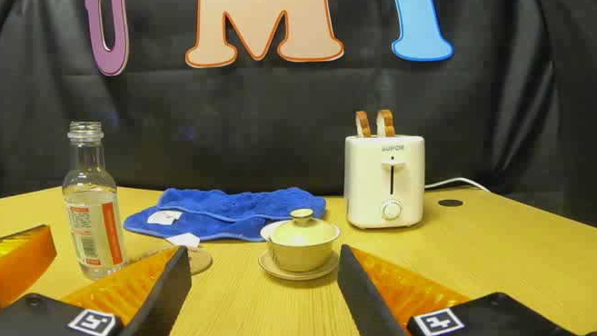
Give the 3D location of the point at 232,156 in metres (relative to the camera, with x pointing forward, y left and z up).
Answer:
(0.700, 0.163, 0.030)

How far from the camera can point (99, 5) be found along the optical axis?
1.765ft

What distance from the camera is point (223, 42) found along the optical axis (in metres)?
0.595

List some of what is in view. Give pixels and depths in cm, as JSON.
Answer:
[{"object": "bottle", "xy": [94, 204], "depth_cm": 24.1}, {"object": "teacup", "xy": [302, 242], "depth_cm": 30.8}, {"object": "white toaster", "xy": [383, 181], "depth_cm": 45.7}]

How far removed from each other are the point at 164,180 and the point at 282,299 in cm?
57.8

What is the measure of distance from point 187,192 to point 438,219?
529 mm

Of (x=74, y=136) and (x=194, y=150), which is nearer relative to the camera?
(x=74, y=136)

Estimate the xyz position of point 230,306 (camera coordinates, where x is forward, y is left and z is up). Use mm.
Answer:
(260, 64, -163)

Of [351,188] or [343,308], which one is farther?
[351,188]

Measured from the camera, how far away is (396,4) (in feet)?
1.932

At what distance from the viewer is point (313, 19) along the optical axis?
23.47 inches

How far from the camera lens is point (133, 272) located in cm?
11.3

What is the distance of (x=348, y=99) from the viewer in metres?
0.654

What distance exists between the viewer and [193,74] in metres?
0.625

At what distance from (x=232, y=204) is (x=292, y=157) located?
0.739 ft

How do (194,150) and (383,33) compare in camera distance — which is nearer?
(383,33)

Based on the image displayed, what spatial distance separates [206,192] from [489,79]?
2.523 feet

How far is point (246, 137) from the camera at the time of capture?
0.682 metres
